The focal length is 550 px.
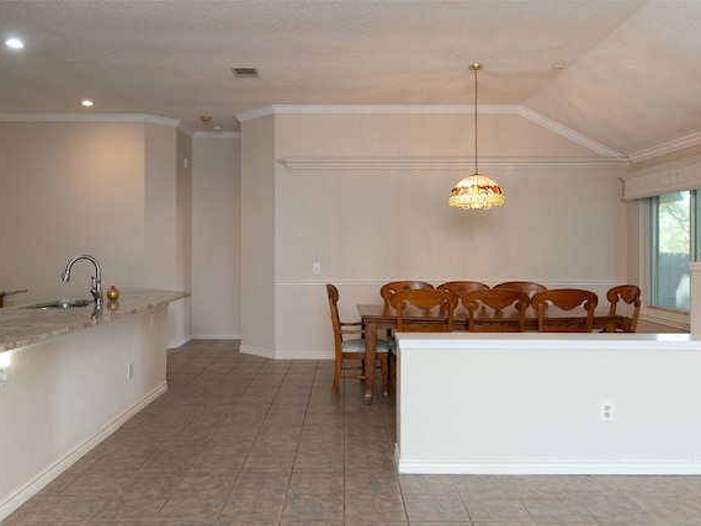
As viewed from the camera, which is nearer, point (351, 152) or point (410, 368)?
point (410, 368)

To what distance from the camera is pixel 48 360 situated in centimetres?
285

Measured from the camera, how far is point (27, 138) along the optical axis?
629cm

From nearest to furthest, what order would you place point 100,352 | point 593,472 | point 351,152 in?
1. point 593,472
2. point 100,352
3. point 351,152

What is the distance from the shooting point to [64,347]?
3.02 m

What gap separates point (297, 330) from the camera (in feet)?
19.7

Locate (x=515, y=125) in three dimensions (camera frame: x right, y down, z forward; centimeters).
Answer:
(180, -150, 594)

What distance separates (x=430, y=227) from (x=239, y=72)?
8.32ft

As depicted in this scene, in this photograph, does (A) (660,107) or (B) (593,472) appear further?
(A) (660,107)

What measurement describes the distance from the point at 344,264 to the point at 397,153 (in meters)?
1.34

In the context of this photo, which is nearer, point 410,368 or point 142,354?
point 410,368

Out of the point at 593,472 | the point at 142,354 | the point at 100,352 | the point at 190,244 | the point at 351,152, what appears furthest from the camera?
the point at 190,244

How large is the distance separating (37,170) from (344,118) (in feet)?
11.8

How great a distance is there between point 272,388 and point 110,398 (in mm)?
1454

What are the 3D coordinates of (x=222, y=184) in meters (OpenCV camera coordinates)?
(-1.69, -1.04, 7.18)

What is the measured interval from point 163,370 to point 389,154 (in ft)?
10.5

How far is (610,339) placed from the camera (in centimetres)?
290

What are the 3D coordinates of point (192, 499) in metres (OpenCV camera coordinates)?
(-0.74, 1.12, 2.58)

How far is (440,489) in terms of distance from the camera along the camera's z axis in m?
2.67

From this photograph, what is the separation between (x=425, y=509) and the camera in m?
2.47

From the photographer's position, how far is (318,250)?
19.7 ft

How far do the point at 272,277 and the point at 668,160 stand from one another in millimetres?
4106

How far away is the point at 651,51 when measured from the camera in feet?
12.6
